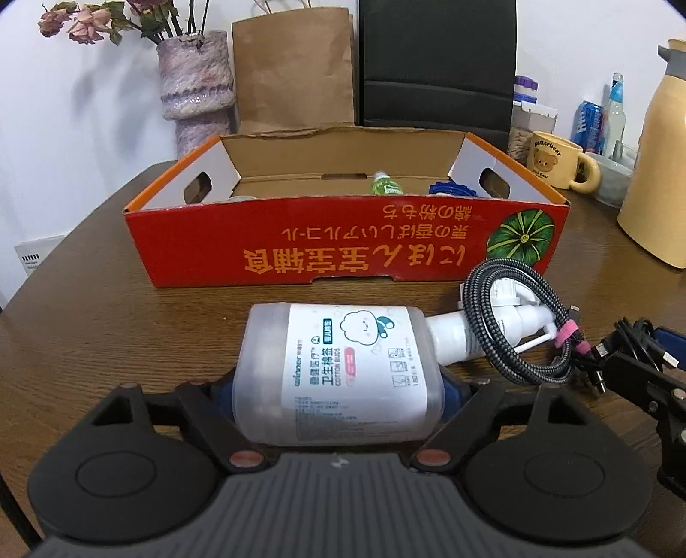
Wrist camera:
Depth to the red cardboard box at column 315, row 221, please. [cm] Estimated at 19.3 centimetres.
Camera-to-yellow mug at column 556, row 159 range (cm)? 39.5 centimetres, roughly.
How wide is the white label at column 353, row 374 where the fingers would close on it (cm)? Roughly 5.4 centimetres.
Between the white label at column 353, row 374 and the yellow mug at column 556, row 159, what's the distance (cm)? Roughly 49.4 centimetres in a straight line.
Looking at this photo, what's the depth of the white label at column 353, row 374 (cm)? It's 11.8 centimetres away.
